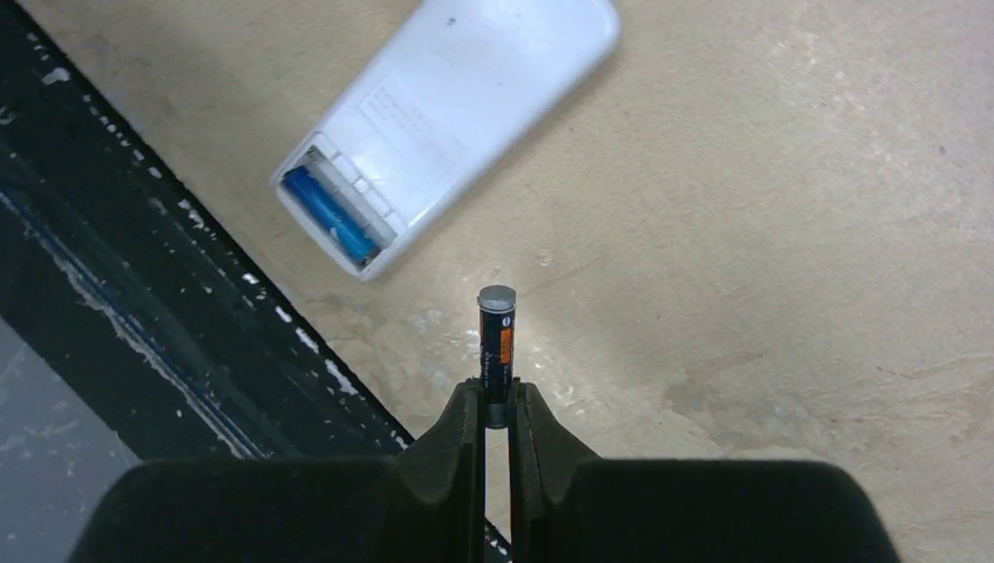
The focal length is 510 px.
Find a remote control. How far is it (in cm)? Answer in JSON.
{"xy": [451, 123], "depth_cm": 17.2}
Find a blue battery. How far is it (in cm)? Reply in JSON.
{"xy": [331, 215], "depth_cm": 19.1}
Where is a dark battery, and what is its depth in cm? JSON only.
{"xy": [496, 334], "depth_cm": 13.6}
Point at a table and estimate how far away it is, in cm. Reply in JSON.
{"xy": [763, 235], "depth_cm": 18.4}
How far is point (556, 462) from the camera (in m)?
0.080
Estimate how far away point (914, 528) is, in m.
0.204
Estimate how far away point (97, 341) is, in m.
0.228
